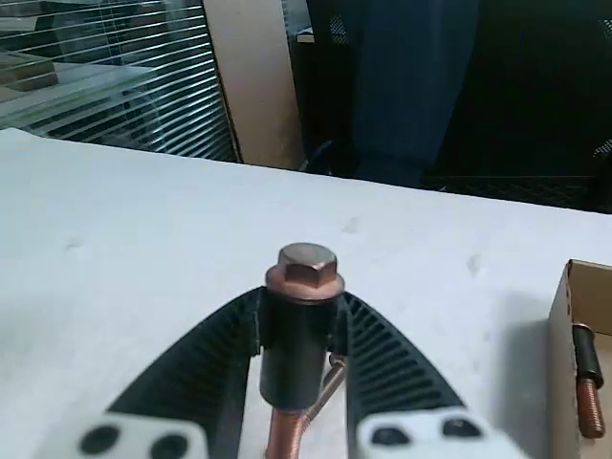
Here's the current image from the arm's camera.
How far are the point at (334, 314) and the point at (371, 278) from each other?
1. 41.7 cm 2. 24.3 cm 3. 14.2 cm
2
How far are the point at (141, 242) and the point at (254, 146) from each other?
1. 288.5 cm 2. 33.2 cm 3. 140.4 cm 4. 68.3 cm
3
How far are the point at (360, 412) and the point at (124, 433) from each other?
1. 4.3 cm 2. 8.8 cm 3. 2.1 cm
1
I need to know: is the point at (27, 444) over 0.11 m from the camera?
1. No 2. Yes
2
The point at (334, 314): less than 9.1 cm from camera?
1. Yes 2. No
2
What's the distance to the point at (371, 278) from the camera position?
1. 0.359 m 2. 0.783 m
1
